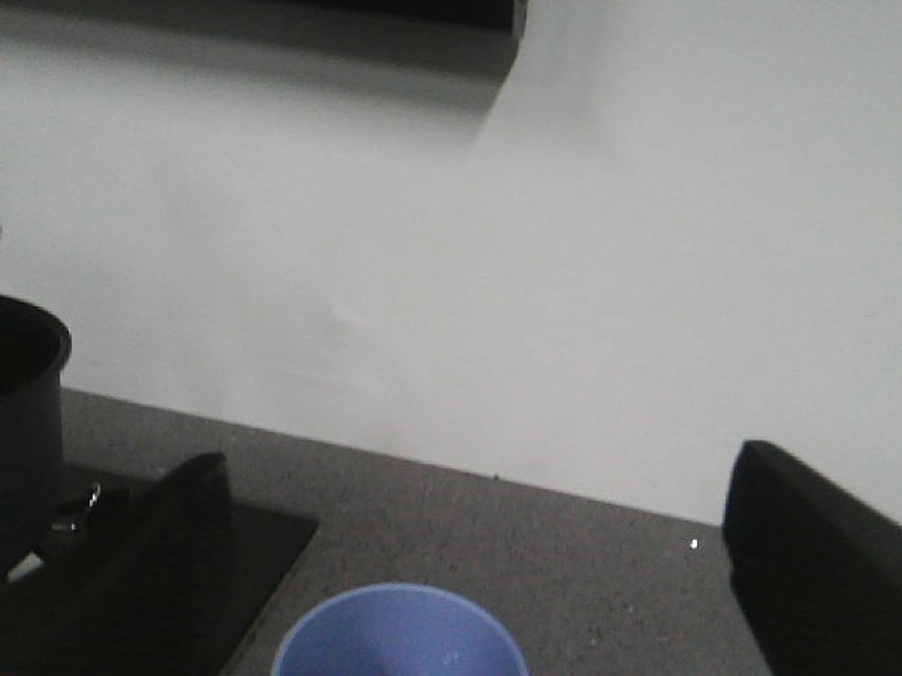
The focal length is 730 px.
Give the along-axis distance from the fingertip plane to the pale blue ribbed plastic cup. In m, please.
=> Along the tool axis, the pale blue ribbed plastic cup sits beyond the tool tip by 0.117 meters.
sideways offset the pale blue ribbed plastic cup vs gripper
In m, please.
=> For the fingers to line up with the pale blue ribbed plastic cup, the hand should shift 0.038 meters to the left.
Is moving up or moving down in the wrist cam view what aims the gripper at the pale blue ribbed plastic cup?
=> As shown by the wrist cam, the gripper reaches the pale blue ribbed plastic cup in aim by moving down.
